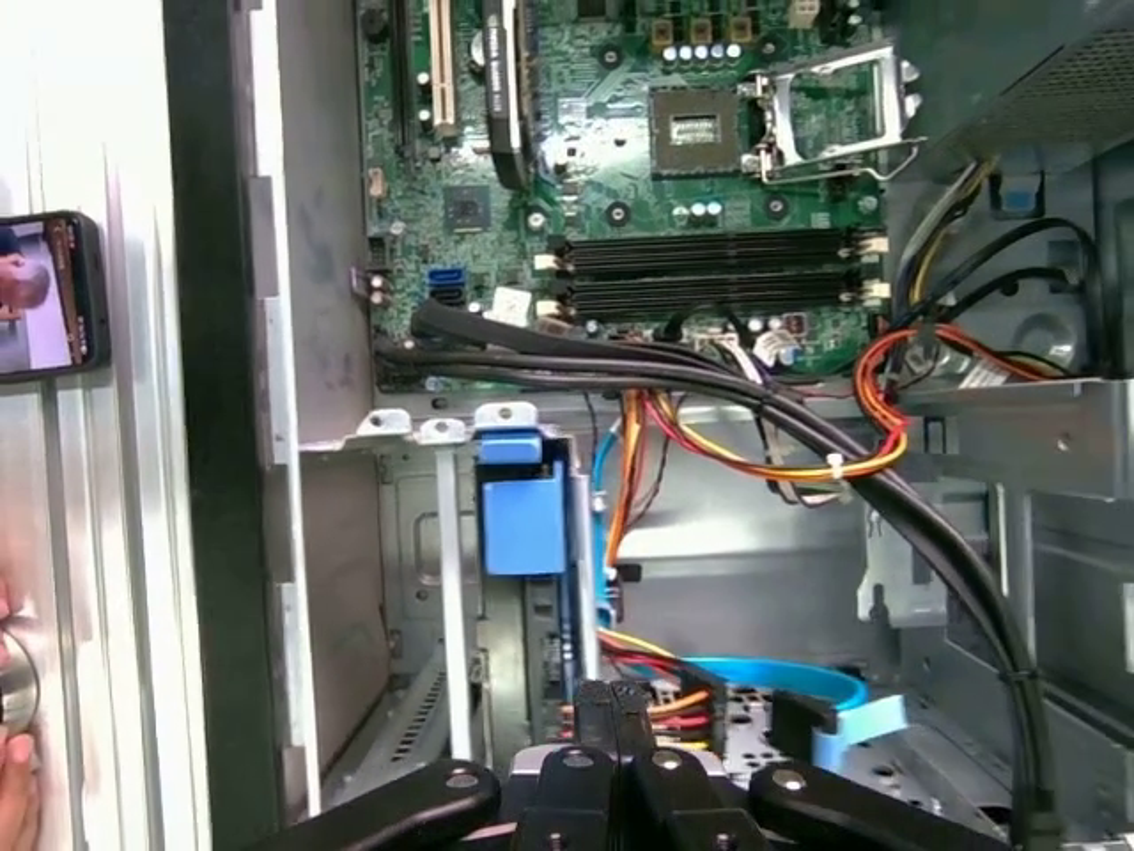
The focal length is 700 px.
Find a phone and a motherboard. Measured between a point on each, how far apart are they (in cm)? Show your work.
Phone: pixel (54, 282), depth ≈ 34.0 cm
Motherboard: pixel (564, 181), depth ≈ 33.4 cm
Difference in the image plane ≈ 25.5 cm
Depth difference = 34.0 - 33.4 = 0.6 cm
Distance = √(difference in the image plane² + depth difference²) = √(25.5² + 0.6²) = 25.5 cm
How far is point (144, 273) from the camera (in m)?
0.353
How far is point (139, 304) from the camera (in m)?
0.354
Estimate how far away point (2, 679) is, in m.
0.358
